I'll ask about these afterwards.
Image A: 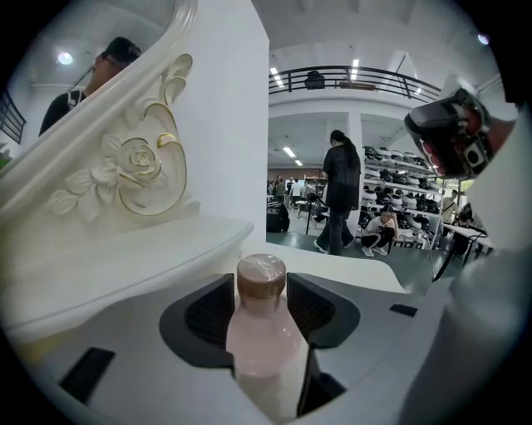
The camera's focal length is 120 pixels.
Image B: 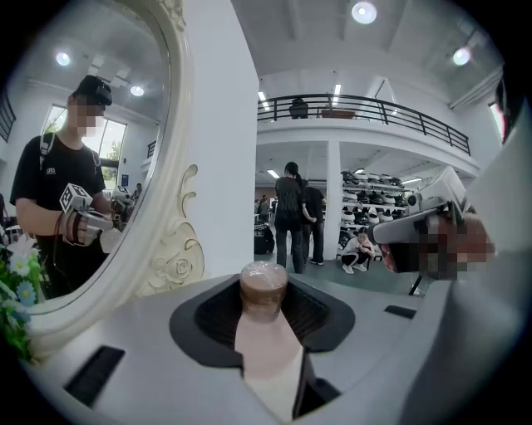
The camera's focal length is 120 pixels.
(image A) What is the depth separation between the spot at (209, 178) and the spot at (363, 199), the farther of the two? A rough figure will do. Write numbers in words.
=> One hundred sixty-two centimetres
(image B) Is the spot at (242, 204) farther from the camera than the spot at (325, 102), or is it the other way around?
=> The spot at (325, 102)
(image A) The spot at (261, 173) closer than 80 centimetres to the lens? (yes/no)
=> Yes
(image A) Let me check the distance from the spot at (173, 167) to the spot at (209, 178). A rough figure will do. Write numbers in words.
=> Eleven centimetres
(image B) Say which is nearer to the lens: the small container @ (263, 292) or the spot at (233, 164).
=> The small container @ (263, 292)
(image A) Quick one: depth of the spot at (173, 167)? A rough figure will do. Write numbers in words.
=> Eighteen centimetres
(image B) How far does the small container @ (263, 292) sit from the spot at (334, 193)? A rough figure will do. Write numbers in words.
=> Two hundred forty-nine centimetres
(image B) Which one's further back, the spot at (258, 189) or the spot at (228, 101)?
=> The spot at (258, 189)
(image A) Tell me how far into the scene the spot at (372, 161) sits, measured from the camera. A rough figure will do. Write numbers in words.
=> One hundred seventy-one centimetres
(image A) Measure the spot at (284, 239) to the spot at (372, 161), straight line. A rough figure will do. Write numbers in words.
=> Two hundred fifteen centimetres
